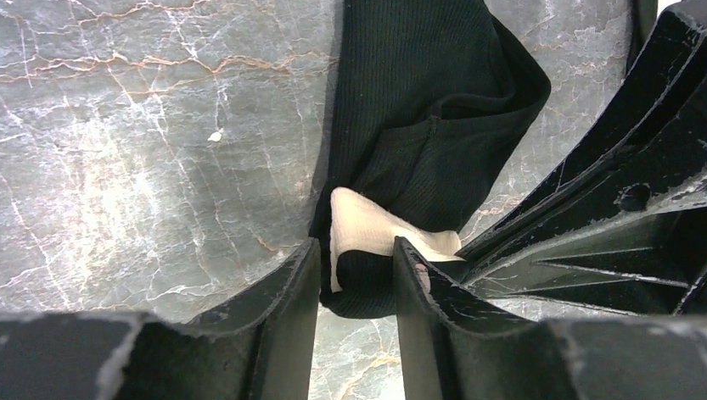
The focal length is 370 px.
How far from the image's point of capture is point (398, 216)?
0.167m

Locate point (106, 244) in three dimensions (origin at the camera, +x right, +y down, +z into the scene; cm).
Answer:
(-9.3, 1.7, 13.9)

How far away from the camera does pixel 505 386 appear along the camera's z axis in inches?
1.63

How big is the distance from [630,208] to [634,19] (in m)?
0.216

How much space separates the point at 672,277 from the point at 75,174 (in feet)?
0.704

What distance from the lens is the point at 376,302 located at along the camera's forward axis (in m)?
0.149

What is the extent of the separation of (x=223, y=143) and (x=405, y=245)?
0.277 ft

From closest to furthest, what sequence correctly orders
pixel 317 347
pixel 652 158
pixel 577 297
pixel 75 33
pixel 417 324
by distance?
1. pixel 417 324
2. pixel 652 158
3. pixel 75 33
4. pixel 577 297
5. pixel 317 347

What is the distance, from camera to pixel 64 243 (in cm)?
13.4

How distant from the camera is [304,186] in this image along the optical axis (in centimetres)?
16.8

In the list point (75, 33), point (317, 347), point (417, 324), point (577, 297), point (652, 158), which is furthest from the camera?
point (317, 347)

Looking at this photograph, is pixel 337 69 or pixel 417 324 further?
pixel 337 69

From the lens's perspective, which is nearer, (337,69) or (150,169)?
(150,169)

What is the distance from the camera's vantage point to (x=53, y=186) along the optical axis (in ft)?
0.428

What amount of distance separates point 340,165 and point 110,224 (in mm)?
93

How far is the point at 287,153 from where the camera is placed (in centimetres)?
16.2

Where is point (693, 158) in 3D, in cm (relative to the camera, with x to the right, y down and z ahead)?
(8.7, -1.1, 9.1)

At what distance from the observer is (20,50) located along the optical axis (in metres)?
0.123

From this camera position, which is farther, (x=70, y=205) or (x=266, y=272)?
(x=266, y=272)

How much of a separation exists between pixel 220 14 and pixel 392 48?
71 mm

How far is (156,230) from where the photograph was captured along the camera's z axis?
14.6 cm

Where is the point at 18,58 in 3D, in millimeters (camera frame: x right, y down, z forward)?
(-111, -47, 123)

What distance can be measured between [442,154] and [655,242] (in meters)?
0.086
